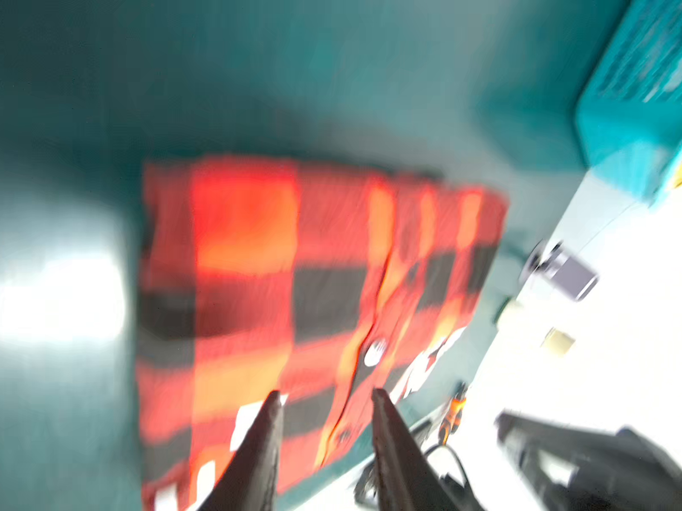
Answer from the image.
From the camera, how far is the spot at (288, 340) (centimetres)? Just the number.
13
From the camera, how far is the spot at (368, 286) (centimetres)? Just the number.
15
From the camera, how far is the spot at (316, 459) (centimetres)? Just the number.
21
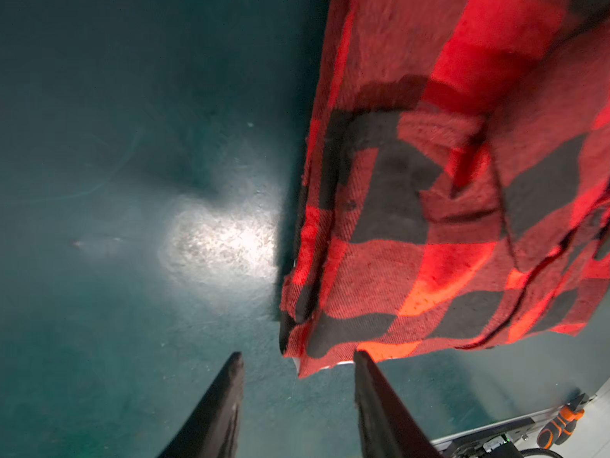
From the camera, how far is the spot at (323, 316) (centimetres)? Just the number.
12
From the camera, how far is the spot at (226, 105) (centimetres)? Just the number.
10
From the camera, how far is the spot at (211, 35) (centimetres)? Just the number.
9
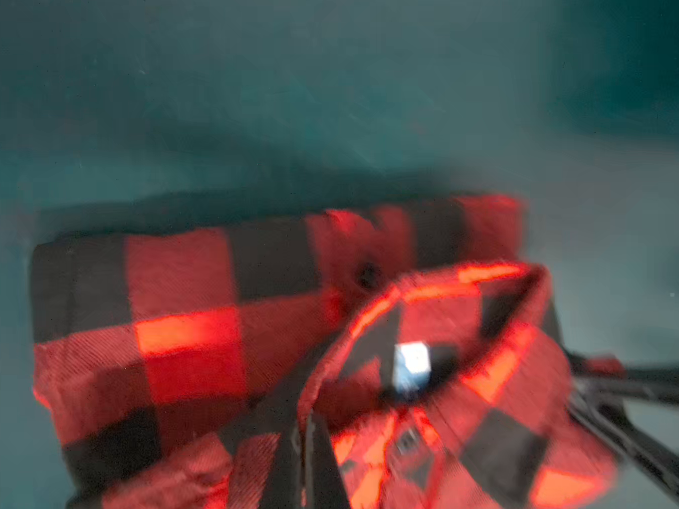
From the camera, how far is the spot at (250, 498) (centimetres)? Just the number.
11
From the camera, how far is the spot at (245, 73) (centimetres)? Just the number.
15
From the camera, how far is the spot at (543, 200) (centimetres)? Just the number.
24
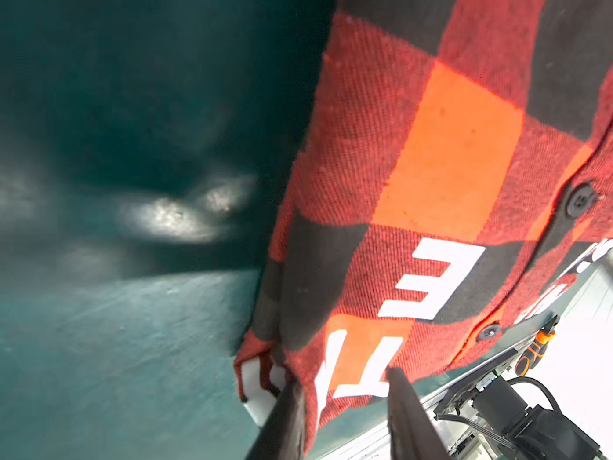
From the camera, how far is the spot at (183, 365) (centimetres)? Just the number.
12
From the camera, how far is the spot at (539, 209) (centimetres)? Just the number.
10
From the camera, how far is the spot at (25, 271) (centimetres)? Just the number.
8
